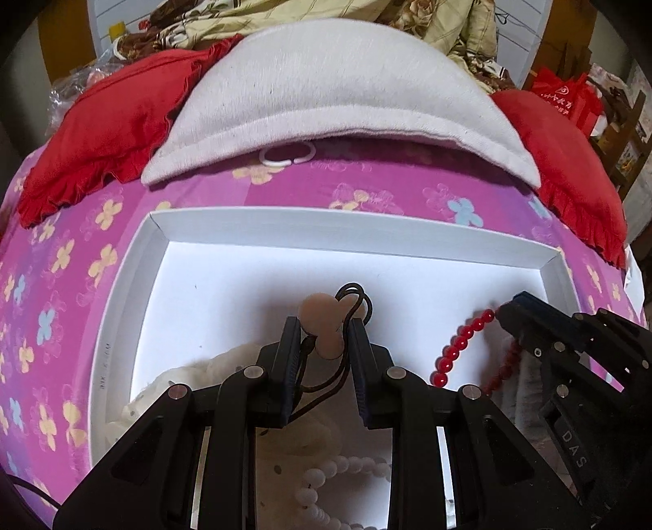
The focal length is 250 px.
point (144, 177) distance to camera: 176 millimeters
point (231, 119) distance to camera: 171 millimeters
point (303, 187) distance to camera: 198 millimeters
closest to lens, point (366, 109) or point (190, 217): Point (190, 217)
